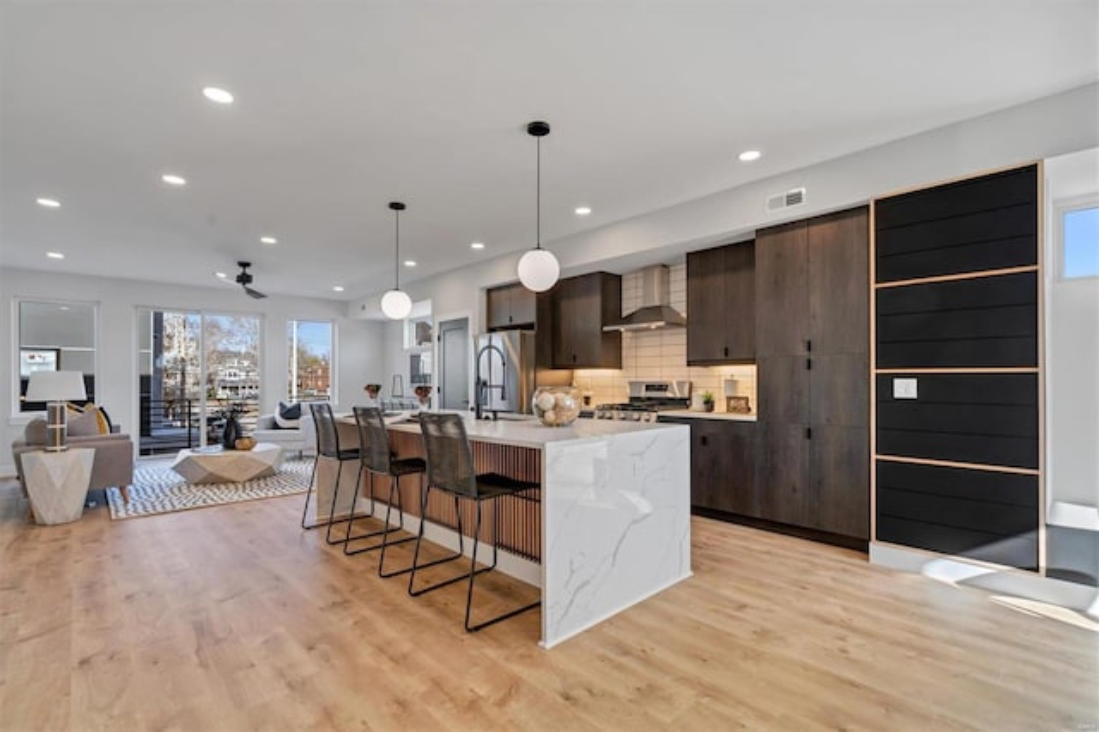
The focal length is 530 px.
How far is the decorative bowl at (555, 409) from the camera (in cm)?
308.0
